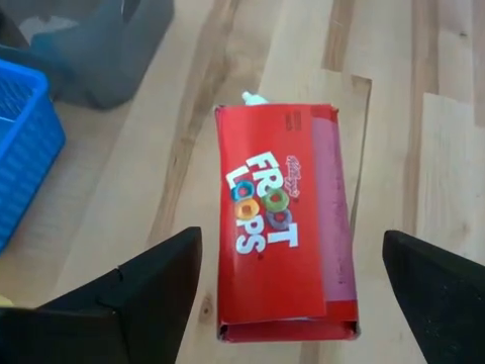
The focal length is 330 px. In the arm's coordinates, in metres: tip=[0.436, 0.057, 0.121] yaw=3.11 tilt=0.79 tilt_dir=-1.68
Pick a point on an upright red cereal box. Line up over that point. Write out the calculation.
Upright red cereal box: at (284, 248)
Spot straight below the gripper: (295, 241)
Error right in the image ≈ -0.006 m
Error up in the image ≈ -0.007 m
Image right, in the arm's axes = (cos(yaw), sin(yaw)) = (cos(3.11), sin(3.11)) = (-1.000, 0.032)
Image up, in the arm's axes = (-sin(yaw), cos(yaw)) = (-0.032, -1.000)
Move = error right × image right + error up × image up = -0.006 × (-1.000, 0.032) + (-0.007) × (-0.032, -1.000) = (0.006, 0.007) m
New position = tip + move = (0.436, 0.057) + (0.006, 0.007) = (0.442, 0.064) m
Length of the move = √(0.006² + 0.007²) = 0.009 m
Lined up already (within 0.02 m)? 0.009 < 0.02, so yes
